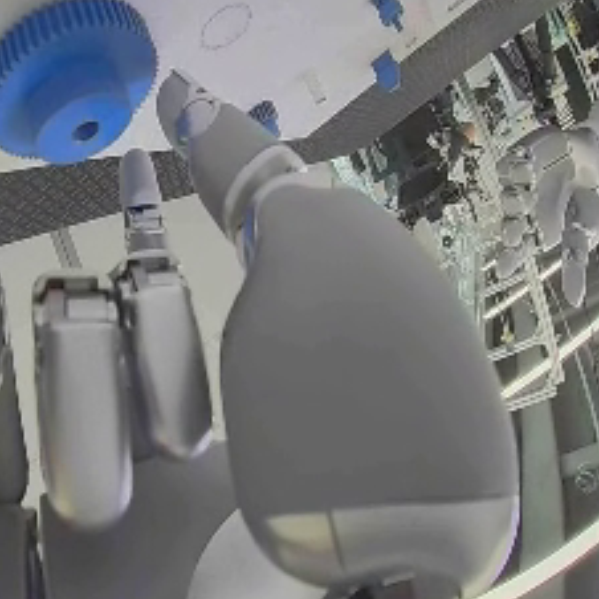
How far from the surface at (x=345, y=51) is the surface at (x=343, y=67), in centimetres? Around 2.7 cm, point to point.
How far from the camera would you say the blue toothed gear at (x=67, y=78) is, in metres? The blue toothed gear at (x=67, y=78) sits about 0.080 m away.
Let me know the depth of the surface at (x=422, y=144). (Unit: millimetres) Depth: 1795 mm.
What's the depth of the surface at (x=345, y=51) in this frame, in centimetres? 22.8 cm.
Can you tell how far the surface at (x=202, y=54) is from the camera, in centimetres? Somewhere near 13.6 cm.
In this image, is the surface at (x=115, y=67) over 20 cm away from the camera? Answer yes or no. no
